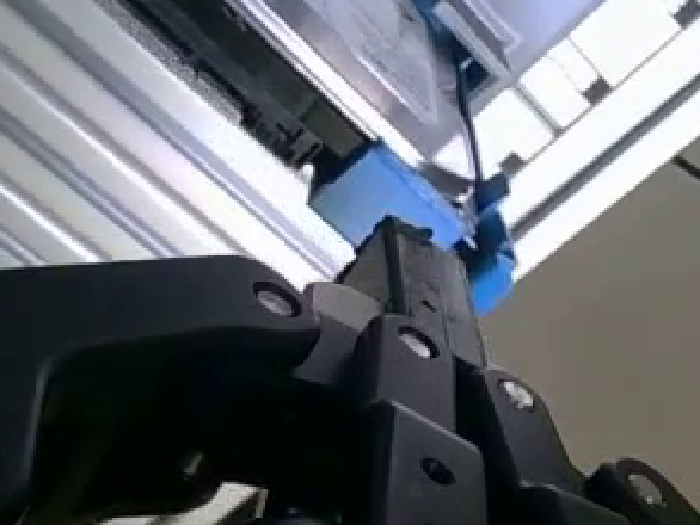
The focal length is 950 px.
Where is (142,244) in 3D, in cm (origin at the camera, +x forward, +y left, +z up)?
(37.7, 8.2, 0.7)

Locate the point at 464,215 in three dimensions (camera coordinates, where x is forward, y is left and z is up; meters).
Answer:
(0.191, -0.023, 0.009)

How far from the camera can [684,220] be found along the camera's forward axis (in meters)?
1.232

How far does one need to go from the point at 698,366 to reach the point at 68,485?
1.369 meters

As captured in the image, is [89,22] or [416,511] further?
[89,22]

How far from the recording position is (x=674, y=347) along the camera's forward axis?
1.333m

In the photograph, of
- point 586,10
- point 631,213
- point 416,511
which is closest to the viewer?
point 416,511

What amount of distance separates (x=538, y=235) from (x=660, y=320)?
3.331 feet

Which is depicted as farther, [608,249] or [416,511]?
[608,249]

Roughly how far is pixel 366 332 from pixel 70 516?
44 mm

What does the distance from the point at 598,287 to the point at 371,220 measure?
114.9cm

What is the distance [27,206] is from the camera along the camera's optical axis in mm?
370

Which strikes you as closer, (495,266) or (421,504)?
(421,504)

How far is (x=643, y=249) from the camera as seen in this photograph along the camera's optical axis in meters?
1.257

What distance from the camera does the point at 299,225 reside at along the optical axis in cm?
37.1

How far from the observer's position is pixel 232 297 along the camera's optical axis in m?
0.109

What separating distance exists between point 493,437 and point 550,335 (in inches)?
49.15

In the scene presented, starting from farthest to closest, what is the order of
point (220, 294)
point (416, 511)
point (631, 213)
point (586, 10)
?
point (631, 213) → point (586, 10) → point (220, 294) → point (416, 511)

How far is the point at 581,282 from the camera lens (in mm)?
1287

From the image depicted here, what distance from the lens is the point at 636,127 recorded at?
0.348m

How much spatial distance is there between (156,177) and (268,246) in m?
0.051

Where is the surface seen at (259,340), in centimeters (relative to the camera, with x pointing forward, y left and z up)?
(10.6, 1.0, -0.9)

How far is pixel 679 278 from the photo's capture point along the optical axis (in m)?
1.276
